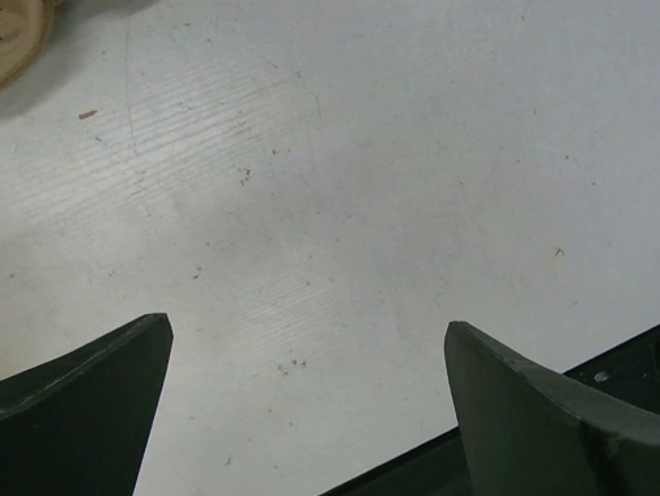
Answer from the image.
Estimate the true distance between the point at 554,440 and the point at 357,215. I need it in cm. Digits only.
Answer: 31.7
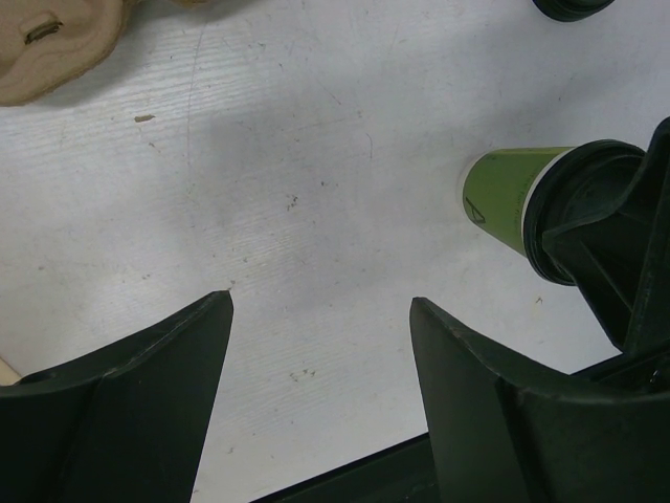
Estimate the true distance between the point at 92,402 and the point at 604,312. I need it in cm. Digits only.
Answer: 20.2
